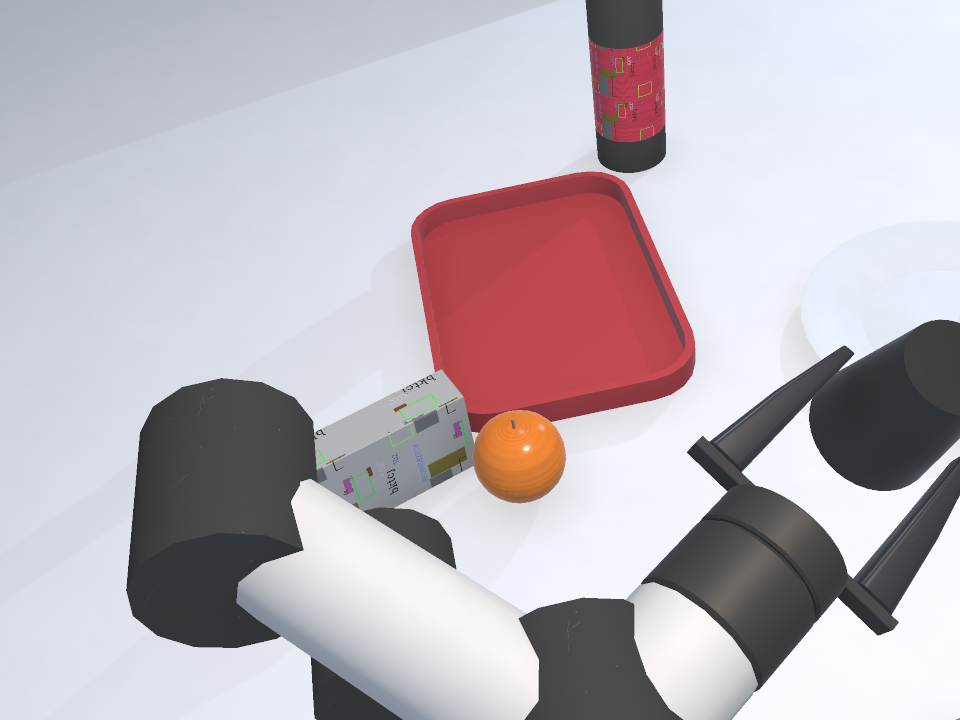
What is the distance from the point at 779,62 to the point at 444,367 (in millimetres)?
610

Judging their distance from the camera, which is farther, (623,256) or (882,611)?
(623,256)

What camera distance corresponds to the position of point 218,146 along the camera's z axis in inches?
52.67

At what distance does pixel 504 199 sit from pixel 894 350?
65.9 centimetres

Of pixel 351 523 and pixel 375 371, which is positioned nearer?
pixel 351 523

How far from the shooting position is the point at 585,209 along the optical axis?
3.733ft

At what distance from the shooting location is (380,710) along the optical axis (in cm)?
59.1

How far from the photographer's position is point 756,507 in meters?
0.499

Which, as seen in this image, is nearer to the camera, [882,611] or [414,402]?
[882,611]

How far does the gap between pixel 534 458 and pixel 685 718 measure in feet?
1.285

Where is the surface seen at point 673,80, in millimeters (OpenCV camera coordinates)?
(233, -337, 1297)

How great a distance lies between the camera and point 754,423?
0.536 meters

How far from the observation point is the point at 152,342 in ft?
3.573

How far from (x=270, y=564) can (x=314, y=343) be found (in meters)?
0.582

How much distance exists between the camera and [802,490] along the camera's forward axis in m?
0.849

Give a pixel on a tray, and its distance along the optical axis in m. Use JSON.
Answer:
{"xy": [550, 300], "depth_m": 1.044}

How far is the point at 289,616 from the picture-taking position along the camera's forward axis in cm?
48.4

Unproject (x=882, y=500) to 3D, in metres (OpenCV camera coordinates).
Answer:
(0.311, 0.108, 0.831)
